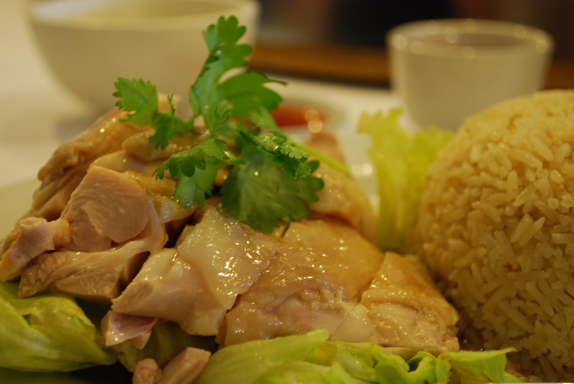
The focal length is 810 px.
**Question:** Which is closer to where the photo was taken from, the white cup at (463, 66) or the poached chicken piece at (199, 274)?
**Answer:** The poached chicken piece.

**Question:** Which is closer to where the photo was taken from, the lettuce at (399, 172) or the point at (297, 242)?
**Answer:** The point at (297, 242).

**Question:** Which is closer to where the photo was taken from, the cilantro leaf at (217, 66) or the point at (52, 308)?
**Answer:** The point at (52, 308).

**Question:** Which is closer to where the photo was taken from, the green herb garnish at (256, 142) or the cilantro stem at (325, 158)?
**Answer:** The green herb garnish.

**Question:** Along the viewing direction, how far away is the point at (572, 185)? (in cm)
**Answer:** Around 22.4 centimeters.

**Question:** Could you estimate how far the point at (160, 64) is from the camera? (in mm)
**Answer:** Around 362 millimeters.

